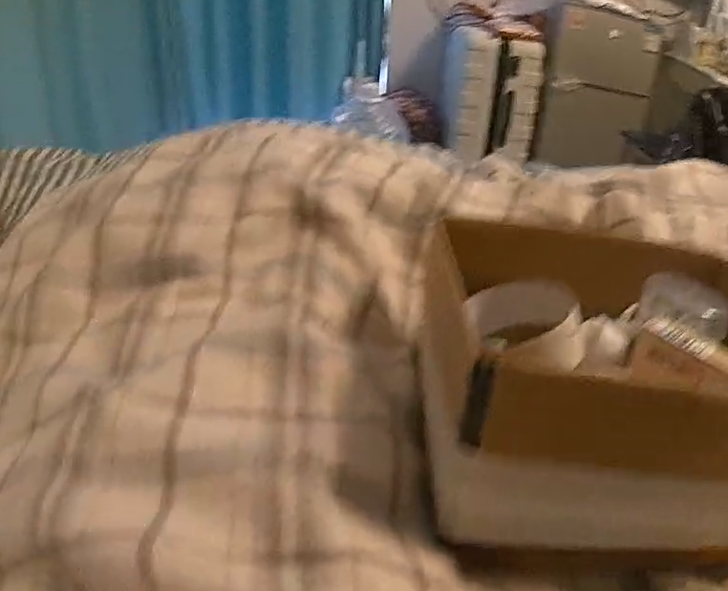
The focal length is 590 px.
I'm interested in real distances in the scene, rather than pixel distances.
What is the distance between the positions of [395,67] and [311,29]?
0.37 m

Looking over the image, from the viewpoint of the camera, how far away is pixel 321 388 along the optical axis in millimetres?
290

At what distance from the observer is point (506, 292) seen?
371mm

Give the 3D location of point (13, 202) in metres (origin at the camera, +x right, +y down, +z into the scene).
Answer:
(-0.417, -0.137, 0.620)

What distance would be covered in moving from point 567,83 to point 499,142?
1.127 feet

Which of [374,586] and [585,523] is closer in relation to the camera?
[374,586]

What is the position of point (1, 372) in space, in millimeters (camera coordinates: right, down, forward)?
(-240, 38, 335)

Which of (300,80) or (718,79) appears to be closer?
(718,79)

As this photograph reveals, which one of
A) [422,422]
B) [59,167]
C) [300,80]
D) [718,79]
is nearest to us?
[422,422]

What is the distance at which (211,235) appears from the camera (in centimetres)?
39.0

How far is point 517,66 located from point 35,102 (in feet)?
4.85

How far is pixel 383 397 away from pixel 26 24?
4.656 ft

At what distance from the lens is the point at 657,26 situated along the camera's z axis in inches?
76.39

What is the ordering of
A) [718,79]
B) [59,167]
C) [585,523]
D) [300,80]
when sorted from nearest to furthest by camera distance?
[585,523] < [59,167] < [718,79] < [300,80]

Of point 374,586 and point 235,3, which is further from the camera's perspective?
point 235,3

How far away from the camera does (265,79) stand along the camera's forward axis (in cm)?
226.8

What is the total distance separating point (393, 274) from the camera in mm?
407

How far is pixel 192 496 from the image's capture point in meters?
0.21

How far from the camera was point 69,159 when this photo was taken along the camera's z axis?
67.5cm

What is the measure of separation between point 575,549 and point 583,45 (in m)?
2.02

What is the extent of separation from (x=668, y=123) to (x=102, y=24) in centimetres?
202.7

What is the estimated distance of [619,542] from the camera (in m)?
0.23

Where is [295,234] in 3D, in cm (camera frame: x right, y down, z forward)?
(-4.6, -4.2, 39.5)
